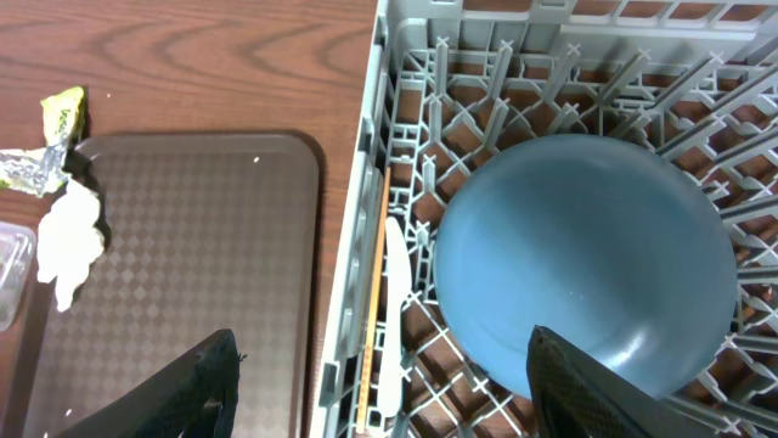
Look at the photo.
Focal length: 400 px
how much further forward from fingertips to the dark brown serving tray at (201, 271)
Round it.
27 centimetres
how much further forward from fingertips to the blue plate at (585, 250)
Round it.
14 centimetres
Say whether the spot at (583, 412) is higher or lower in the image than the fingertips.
lower
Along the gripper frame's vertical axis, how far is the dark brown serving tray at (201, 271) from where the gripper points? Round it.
down: 15 centimetres
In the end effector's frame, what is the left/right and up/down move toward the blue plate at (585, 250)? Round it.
right: 12 centimetres; down: 5 centimetres
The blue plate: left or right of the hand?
right
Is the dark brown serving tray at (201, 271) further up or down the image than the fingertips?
up
